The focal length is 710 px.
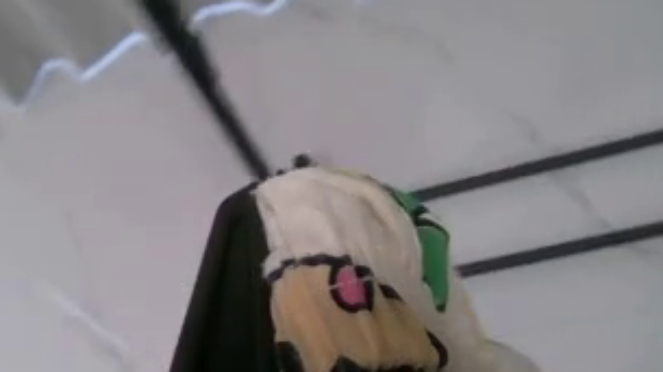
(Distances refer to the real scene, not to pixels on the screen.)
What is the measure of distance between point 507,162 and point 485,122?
0.282 ft

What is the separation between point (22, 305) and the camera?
1.226m

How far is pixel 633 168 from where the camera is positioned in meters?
1.102

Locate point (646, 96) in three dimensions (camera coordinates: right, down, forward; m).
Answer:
(0.470, -0.133, 1.169)

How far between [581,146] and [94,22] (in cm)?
96.9

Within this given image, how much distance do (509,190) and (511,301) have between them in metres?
0.180

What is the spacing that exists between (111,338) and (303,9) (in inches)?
29.64

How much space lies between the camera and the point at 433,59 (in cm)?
130.6

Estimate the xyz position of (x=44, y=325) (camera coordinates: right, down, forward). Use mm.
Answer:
(-515, 252, 1193)

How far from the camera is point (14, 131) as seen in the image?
1.478 m

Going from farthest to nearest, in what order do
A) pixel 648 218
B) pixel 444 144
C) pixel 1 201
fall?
pixel 1 201 > pixel 444 144 > pixel 648 218

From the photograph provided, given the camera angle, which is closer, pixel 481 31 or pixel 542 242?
pixel 542 242

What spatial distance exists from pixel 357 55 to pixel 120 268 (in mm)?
591

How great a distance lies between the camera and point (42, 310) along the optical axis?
1210 millimetres

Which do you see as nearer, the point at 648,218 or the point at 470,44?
the point at 648,218

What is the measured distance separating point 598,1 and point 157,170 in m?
0.825

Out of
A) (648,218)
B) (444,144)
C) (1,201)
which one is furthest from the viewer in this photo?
(1,201)

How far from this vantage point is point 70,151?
1.405 meters

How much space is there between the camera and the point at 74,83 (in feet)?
4.940

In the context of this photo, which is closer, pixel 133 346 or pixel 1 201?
pixel 133 346

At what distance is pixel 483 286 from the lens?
1058 mm

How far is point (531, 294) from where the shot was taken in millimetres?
1036

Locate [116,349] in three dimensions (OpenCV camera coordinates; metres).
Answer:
(-0.361, 0.276, 1.133)
